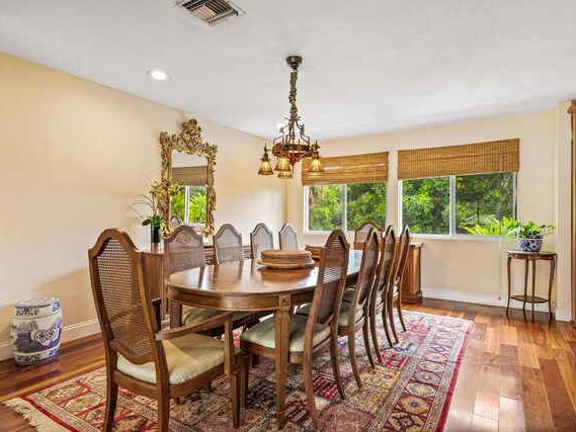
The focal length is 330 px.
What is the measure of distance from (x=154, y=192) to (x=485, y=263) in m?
4.30

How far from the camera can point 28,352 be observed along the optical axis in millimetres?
2627

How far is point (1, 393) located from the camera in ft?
7.39

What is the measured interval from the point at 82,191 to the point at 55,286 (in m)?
0.91

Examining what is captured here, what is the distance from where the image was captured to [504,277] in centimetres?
430

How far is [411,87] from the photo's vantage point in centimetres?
333

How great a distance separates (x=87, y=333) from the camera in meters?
3.34

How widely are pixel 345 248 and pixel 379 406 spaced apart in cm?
100

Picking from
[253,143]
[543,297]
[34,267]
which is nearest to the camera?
[34,267]

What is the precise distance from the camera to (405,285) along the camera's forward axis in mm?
4556

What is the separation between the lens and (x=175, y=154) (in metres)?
4.16

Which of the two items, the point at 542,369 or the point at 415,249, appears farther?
the point at 415,249

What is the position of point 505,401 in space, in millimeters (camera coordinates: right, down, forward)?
(1383, 1175, 2085)

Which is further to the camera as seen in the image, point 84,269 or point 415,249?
point 415,249

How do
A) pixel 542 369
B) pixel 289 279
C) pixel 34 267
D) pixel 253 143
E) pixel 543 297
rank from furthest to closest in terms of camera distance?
pixel 253 143 > pixel 543 297 > pixel 34 267 > pixel 542 369 > pixel 289 279

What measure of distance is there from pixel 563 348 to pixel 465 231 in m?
1.98

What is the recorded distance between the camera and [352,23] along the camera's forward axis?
7.42 feet

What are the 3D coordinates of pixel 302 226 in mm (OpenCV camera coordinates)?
(262, 182, 6011)

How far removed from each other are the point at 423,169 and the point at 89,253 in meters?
4.40

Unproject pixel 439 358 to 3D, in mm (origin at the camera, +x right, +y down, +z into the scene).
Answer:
(1256, 1178, 2727)

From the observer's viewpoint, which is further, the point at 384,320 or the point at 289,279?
the point at 384,320

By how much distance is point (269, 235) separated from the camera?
143 inches

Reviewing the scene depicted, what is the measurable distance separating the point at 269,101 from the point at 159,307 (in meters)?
2.60
